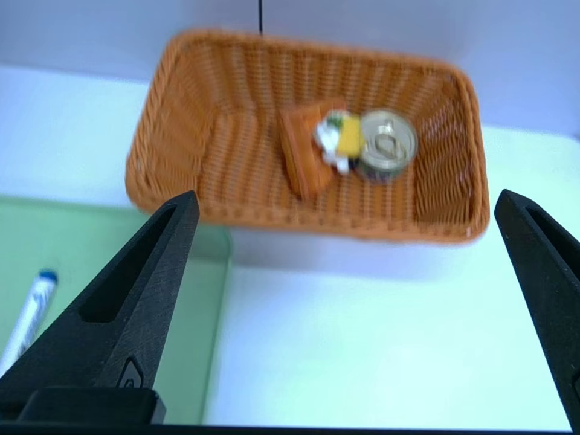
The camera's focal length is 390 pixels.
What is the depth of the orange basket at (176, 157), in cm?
33.5
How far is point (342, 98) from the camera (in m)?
0.418
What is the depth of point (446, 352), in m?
0.357
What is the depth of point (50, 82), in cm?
44.2
